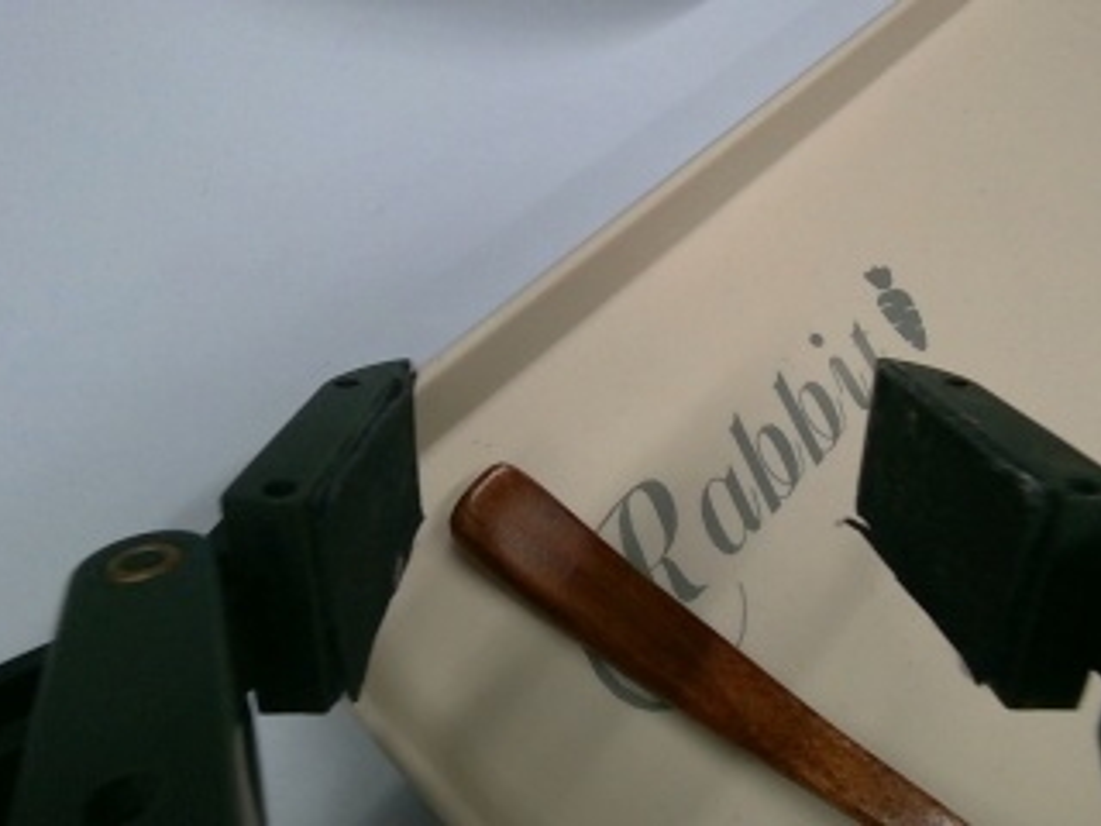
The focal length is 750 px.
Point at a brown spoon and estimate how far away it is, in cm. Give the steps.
Location: (517, 528)
Edge pixels: (675, 705), (724, 643)
Apparent size = sqrt((724 - 675)^2 + (705 - 643)^2) = 79 px
True size: about 1.3 cm
Distance from the camera = focal length * true size / apparent size = 750 * 1.3 / 79 = 12.3 cm
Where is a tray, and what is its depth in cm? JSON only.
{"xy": [1030, 163], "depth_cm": 17.8}
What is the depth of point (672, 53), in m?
0.175
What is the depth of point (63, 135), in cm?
13.9
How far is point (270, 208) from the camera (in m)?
0.141
